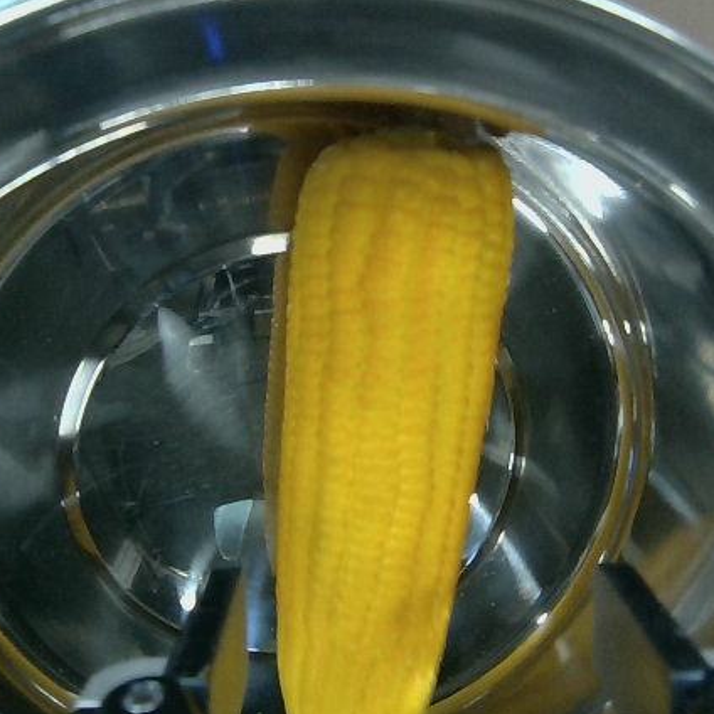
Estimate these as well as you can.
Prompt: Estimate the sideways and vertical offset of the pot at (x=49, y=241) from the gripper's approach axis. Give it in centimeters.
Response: It's 9.1 centimeters left and 7.3 centimeters up in the gripper's frame.

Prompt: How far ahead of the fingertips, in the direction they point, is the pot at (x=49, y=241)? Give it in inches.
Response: 1.9 inches in the pointing direction.

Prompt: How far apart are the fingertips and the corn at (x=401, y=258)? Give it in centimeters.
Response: Around 7.1 centimeters to the corn at (x=401, y=258).

